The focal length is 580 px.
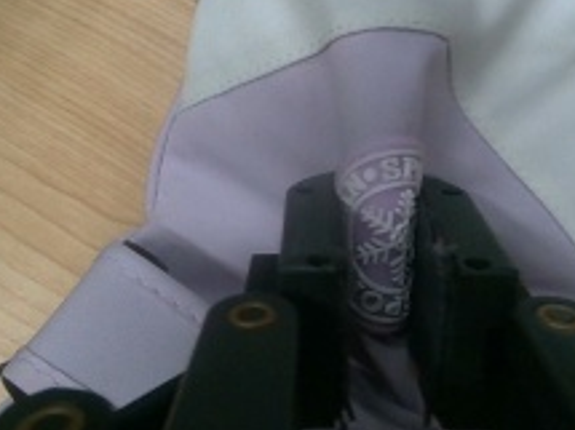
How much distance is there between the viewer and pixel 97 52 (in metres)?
0.20

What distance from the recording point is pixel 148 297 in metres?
0.10

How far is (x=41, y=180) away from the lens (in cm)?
18.4

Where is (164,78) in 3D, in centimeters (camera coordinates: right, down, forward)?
(-3.9, -4.4, 18.8)

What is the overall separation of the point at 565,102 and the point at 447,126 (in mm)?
24

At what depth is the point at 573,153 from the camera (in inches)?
4.28

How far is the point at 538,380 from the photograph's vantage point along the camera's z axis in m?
0.06

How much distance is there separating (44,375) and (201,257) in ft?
0.11

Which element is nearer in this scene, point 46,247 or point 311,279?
point 311,279

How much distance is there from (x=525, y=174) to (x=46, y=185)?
0.14 m

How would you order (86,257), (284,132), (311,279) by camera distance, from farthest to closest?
(86,257)
(284,132)
(311,279)

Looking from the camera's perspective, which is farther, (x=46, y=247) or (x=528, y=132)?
(x=46, y=247)

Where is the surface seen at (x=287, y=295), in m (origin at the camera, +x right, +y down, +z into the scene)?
(0.000, 0.010, 0.076)

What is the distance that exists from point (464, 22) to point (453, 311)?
0.190 feet

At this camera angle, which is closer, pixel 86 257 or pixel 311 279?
pixel 311 279

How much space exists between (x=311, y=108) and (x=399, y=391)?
50 millimetres

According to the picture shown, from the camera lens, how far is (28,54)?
19.8cm

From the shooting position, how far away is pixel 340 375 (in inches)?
3.08

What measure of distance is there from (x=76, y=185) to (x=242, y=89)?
0.10 m

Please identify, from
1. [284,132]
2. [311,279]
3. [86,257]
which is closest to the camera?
[311,279]

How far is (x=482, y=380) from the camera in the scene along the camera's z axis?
0.253ft

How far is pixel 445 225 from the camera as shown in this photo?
0.09 metres

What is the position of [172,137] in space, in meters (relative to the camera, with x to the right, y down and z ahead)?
(-0.022, -0.015, 0.113)
